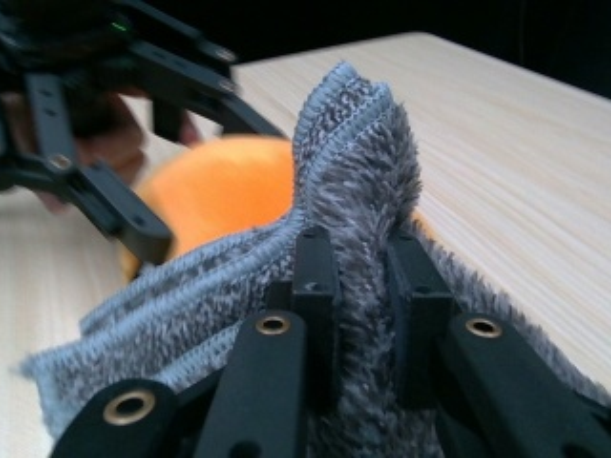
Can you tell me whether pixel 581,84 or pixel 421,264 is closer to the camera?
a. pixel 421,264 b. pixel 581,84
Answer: a
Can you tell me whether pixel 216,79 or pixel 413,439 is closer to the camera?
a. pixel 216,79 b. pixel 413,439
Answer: b
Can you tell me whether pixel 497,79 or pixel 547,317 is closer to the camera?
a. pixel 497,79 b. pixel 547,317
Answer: b
